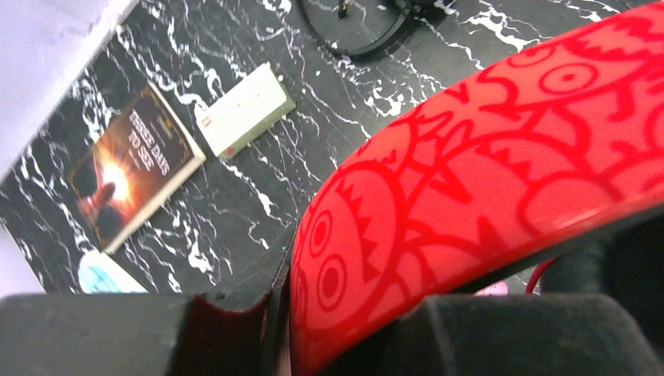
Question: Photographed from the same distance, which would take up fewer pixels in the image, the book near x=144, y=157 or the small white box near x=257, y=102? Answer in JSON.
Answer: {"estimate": "the small white box"}

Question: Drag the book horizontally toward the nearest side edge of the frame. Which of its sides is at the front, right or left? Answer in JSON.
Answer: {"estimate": "left"}

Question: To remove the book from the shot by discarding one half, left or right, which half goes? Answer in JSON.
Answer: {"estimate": "left"}

